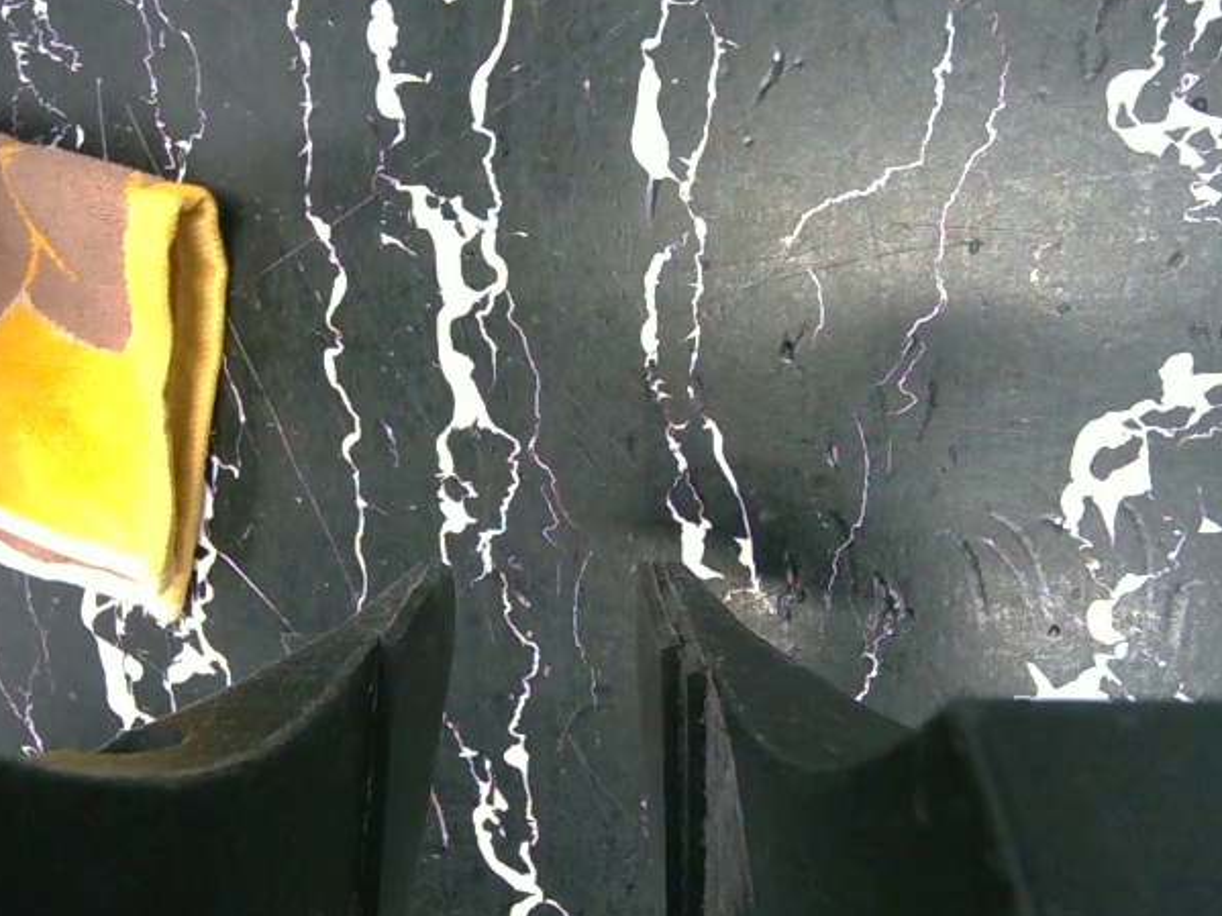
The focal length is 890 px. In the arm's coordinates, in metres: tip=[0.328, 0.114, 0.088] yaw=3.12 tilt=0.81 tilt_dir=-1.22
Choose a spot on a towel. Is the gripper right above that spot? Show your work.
Towel: at (39, 272)
Going straight down, the gripper lands at: (658, 506)
Offset right in the picture ≈ -0.184 m
Offset up in the picture ≈ 0.062 m
Picture right, in the arm's axes = (cos(yaw), sin(yaw)) = (cos(3.12), sin(3.12)) = (-1.000, 0.022)
Picture up, in the arm's axes = (-sin(yaw), cos(yaw)) = (-0.022, -1.000)
Move = offset right * picture right + offset up * picture up = -0.184 * (-1.000, 0.022) + 0.062 * (-0.022, -1.000) = (0.183, -0.066) m
Goal = tip + move = (0.328, 0.114) + (0.183, -0.066) = (0.511, 0.048) m
Length of the move = sqrt(0.183^2 + (-0.066)^2) = 0.195 m
Lined up (within 0.02 m)? 0.195 >= 0.02, so no
